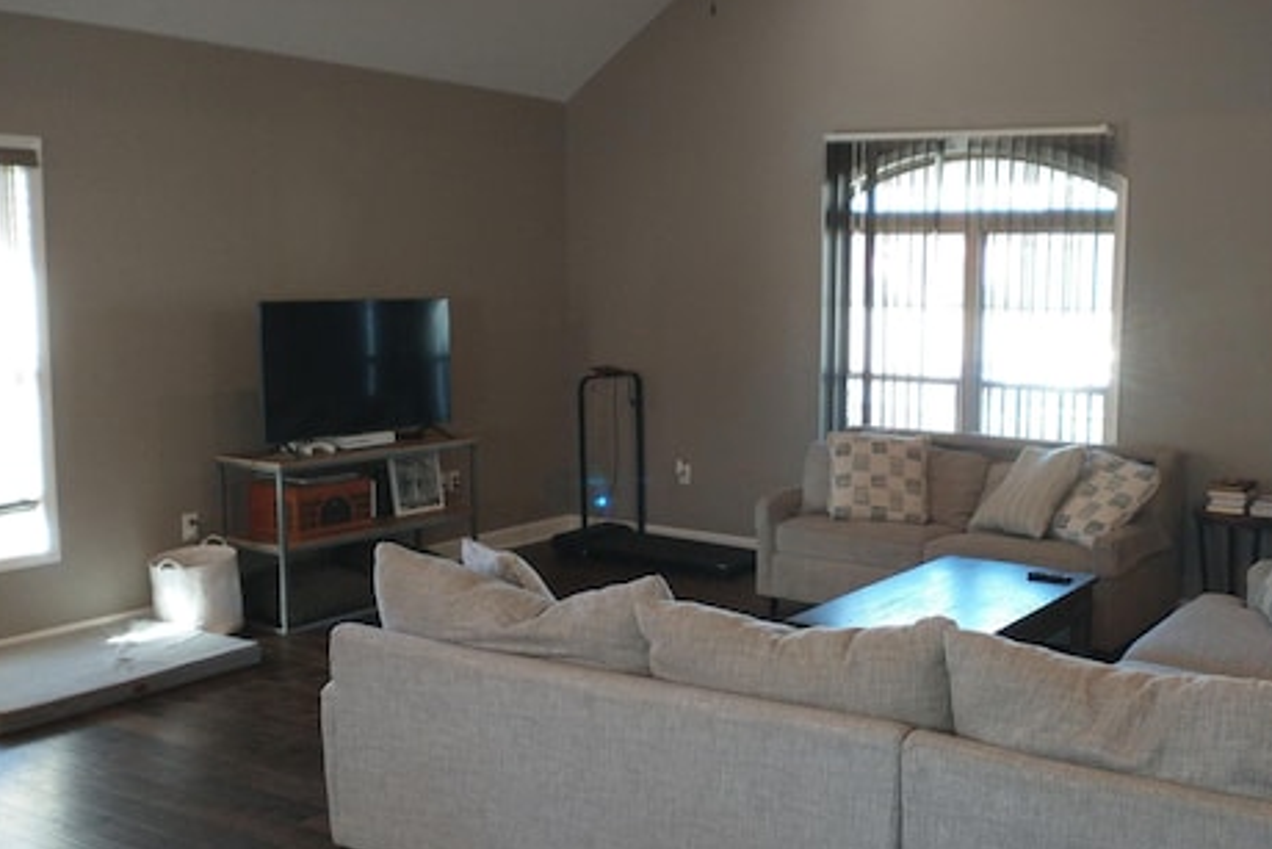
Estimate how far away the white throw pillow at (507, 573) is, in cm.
383.0
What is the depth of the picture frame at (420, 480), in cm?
687.5
